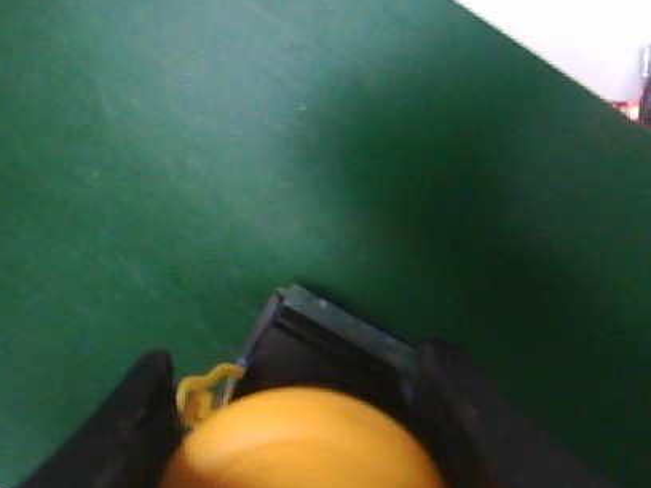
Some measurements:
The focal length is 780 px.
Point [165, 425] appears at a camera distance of 0.098m.
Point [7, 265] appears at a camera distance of 0.176m.
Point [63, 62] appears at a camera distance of 0.167m.
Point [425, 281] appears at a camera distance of 0.165m.
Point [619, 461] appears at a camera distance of 0.167m.
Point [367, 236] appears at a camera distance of 0.165m.
